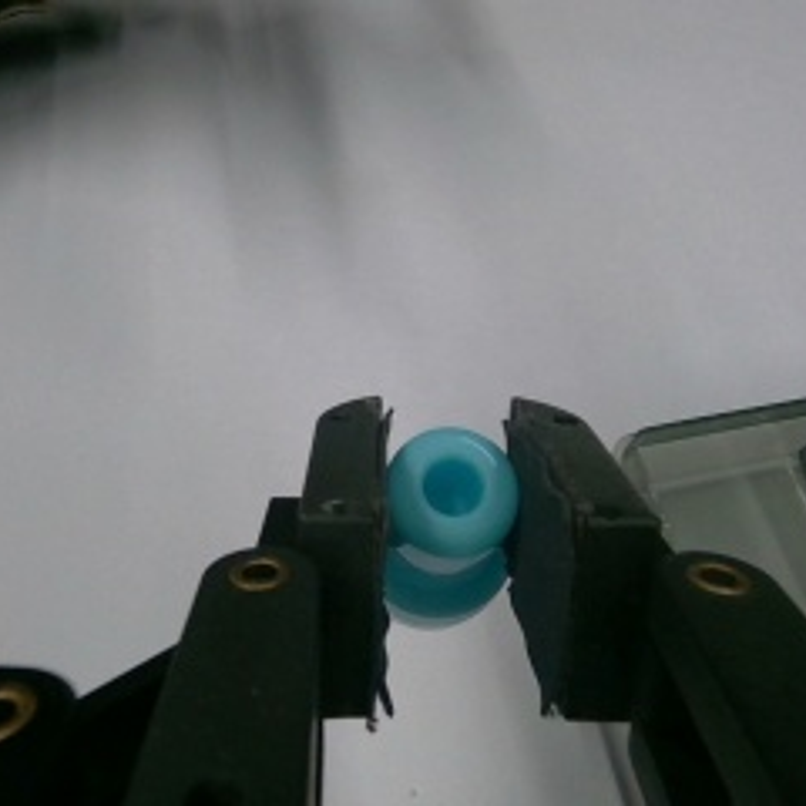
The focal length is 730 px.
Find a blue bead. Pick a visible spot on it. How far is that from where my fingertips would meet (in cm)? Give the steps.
Where the fingertips would meet: at (429, 445), depth ≈ 11.2 cm
Blue bead: at (455, 495), depth ≈ 8.3 cm
Ahead = object depth - fingertip depth = 8.3 - 11.2 = -2.9 cm
Right of the fingertips ≈ 0.1 cm
Down from the fingertips ≈ 0.4 cm
Total distance = √(ahead² + right² + down²) = √((-2.9)² + 0.1² + 0.4²) = 2.9 cm
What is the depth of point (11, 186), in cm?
28.2
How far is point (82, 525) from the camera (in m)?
0.215
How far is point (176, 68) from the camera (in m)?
0.312
